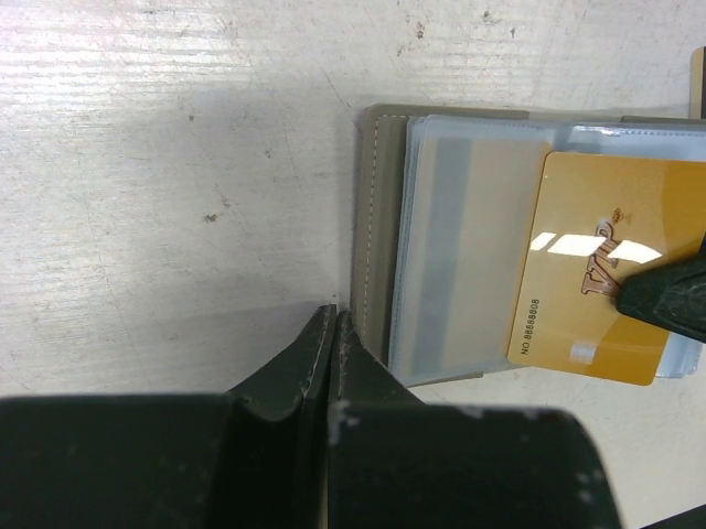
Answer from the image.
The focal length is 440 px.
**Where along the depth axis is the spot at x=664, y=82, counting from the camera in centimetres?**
16.7

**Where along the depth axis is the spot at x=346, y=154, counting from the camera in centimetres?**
13.7

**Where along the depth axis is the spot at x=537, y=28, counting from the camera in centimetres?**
14.3

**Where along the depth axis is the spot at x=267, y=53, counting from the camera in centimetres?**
12.0

